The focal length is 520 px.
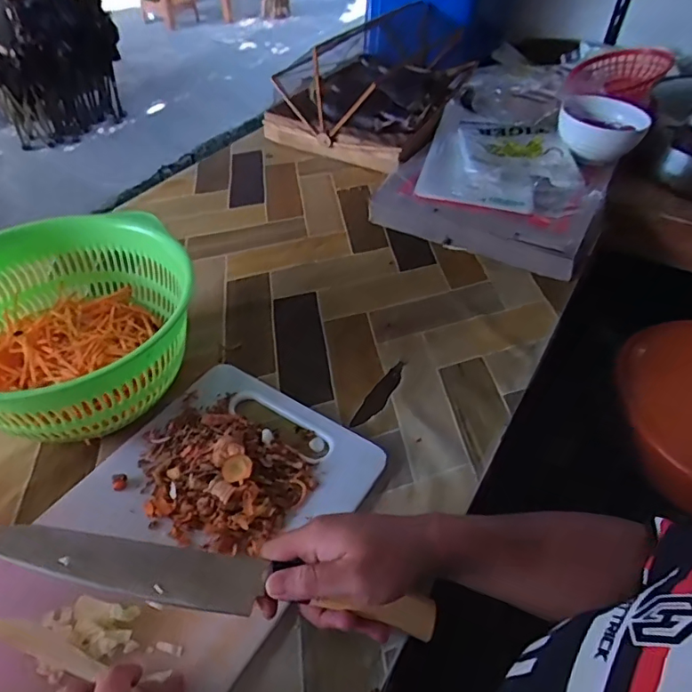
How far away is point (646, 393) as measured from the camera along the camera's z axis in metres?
0.634

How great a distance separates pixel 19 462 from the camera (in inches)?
17.69

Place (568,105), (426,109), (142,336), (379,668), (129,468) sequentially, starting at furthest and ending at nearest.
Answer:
(426,109) → (568,105) → (142,336) → (129,468) → (379,668)

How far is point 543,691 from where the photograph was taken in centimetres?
27.1

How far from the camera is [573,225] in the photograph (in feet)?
2.166

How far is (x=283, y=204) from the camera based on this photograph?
2.481 feet

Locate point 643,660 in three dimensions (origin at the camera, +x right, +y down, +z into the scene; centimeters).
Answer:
(13.3, 14.1, 23.3)

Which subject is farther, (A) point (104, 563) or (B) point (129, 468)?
(B) point (129, 468)

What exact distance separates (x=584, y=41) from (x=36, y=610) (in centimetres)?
127.4

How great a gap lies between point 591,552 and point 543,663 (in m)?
0.112

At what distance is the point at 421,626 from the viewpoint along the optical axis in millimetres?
353

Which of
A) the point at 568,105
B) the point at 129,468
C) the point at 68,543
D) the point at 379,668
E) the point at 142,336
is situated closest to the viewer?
the point at 68,543

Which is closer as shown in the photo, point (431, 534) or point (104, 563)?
point (104, 563)

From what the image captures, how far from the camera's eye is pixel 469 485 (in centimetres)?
44.2

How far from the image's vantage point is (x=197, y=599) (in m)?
0.325

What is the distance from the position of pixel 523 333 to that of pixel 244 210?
0.422 meters

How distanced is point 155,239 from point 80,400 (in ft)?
0.581

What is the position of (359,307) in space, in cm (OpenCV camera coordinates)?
(1.6, -4.6, 61.9)

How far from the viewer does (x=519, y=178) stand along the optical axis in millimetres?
722

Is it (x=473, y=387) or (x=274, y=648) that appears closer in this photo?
(x=274, y=648)

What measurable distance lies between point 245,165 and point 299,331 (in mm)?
372

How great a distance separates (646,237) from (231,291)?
24.41 inches

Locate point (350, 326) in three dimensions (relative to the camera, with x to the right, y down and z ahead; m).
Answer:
(0.006, -0.022, 0.602)
